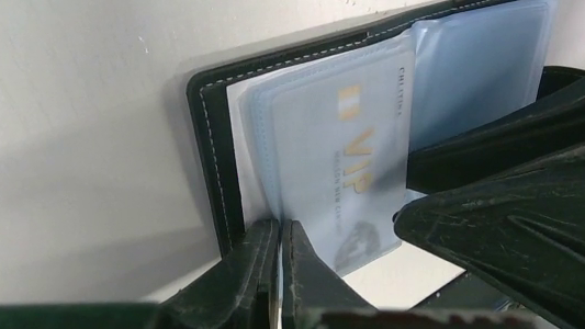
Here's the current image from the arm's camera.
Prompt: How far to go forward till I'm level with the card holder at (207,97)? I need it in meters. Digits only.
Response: 0.008

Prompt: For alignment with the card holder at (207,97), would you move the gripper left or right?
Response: left

